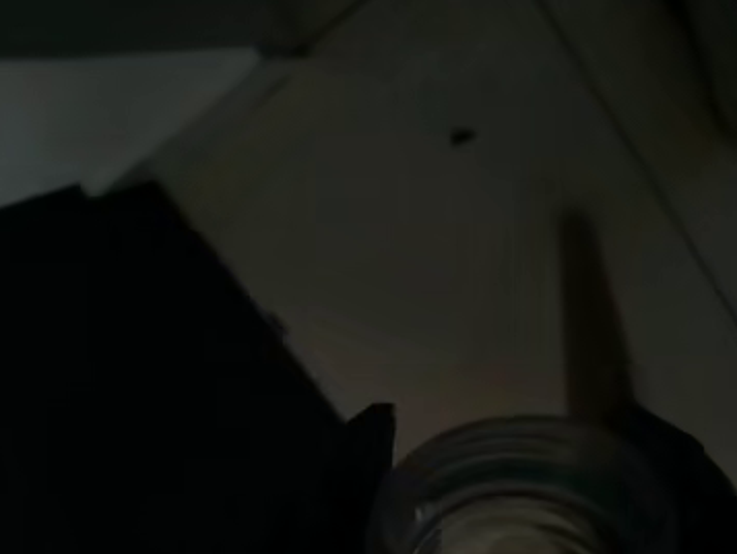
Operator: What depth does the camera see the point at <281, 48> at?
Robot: Around 57.8 cm
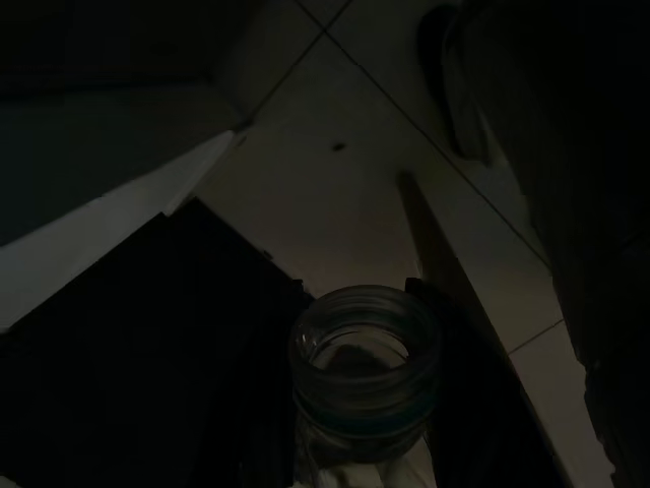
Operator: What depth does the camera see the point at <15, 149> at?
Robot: Around 20.9 cm
